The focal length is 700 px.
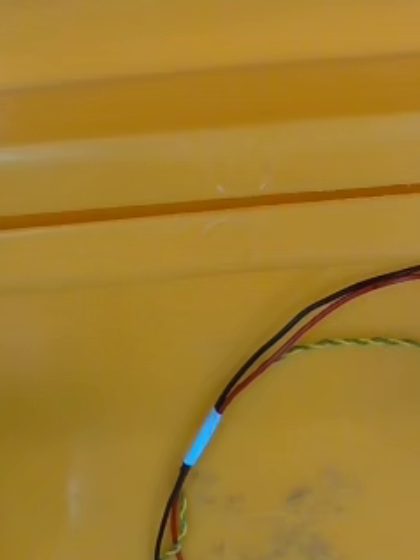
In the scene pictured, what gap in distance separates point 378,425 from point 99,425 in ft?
0.32

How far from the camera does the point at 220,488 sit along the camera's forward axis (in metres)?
0.25

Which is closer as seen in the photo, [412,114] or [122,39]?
[412,114]

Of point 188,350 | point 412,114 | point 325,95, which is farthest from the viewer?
point 188,350

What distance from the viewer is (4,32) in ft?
0.64

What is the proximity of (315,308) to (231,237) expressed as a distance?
82 mm

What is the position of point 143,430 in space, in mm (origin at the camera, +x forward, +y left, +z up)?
(244, 23, -53)

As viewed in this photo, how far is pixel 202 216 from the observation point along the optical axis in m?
0.15

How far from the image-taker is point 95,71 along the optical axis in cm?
19.7

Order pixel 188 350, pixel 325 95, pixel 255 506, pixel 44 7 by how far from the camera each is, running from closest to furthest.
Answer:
pixel 325 95
pixel 44 7
pixel 188 350
pixel 255 506

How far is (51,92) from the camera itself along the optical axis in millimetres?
199

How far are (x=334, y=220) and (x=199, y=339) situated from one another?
95 mm

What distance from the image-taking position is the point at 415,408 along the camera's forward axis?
0.24 m

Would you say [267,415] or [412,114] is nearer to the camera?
[412,114]

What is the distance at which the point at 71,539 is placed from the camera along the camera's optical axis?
26.4 centimetres

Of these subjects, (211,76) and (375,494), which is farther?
(375,494)

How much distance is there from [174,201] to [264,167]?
0.79 inches

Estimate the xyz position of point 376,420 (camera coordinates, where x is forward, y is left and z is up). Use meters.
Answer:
(0.239, -0.058, -0.049)

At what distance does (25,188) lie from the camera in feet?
0.48

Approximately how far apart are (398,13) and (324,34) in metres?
0.02

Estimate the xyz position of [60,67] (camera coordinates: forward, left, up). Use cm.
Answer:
(19.8, 4.2, 6.0)

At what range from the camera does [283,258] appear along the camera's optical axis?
0.15 m

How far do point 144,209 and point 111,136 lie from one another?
1.6 centimetres
